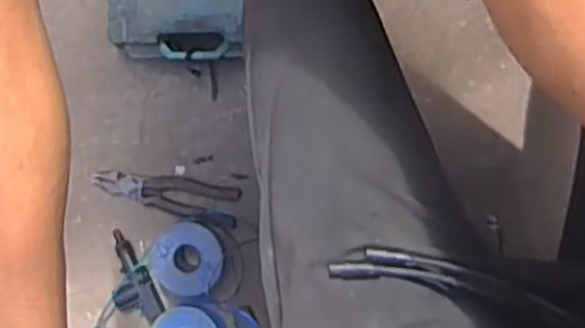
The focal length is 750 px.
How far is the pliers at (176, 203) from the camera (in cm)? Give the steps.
Opposite edges: (95, 172), (236, 202)
Real size across the view ≈ 20.6 cm
Apparent size = √((236 − 95)² + (202 − 172)²) = 144 px
Distance = focal length × real size ÷ apparent size = 750 × 20.6 ÷ 144 = 107.3 cm
